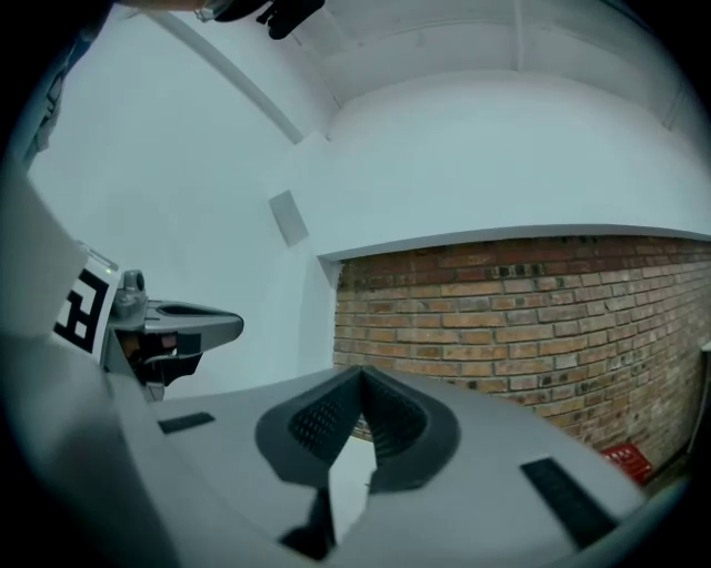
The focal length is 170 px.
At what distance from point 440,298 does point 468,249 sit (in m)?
0.24

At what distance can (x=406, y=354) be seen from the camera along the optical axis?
613 mm

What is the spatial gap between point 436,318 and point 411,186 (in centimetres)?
53.2

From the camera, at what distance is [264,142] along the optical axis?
0.64 meters

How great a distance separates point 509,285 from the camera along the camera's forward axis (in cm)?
50.3

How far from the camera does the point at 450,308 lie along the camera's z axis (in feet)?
1.92

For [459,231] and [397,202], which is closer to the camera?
[459,231]

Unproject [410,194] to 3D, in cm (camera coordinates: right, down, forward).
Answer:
(19.8, -34.9, 59.7)

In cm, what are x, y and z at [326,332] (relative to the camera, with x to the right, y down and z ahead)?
(-15.7, 22.7, 75.0)

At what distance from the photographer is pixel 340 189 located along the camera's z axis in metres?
0.77

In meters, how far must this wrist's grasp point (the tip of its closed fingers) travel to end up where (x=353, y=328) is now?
0.65

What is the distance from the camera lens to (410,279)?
68.6cm

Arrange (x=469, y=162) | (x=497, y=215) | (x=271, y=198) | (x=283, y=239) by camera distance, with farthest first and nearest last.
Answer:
(x=283, y=239)
(x=271, y=198)
(x=469, y=162)
(x=497, y=215)

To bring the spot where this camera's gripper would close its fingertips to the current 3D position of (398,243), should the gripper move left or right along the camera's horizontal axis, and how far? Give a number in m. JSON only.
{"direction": "right", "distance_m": 0.151}

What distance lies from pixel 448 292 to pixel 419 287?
11.5 centimetres

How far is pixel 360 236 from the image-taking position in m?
0.66

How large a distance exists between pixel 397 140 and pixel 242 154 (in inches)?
29.64

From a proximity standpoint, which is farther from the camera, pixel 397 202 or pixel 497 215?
pixel 397 202

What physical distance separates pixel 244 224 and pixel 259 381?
646mm

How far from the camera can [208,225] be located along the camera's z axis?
45.2cm

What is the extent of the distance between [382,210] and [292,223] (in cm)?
40.0

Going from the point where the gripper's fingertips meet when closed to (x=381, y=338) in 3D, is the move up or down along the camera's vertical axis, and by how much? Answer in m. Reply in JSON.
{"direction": "down", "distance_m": 0.179}

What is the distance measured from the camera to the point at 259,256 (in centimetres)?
64.6

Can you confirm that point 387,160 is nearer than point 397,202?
No

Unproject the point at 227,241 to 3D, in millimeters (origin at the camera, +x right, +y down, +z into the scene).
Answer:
(-496, -158, 520)

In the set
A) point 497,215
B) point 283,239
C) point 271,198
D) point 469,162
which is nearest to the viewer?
point 497,215

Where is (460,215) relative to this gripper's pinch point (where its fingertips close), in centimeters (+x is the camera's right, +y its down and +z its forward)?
(35.0, -28.4, 39.3)
